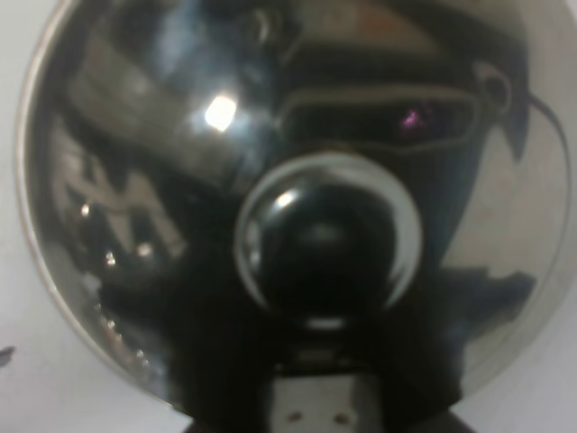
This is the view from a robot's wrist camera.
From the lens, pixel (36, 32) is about 0.156 m away.
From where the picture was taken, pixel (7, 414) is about 0.243 m away.
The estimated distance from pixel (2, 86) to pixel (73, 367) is 0.132 m.
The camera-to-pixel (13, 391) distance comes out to 0.235 m.
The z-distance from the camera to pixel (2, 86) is 0.160 m.
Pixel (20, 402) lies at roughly 0.241 m from the camera.
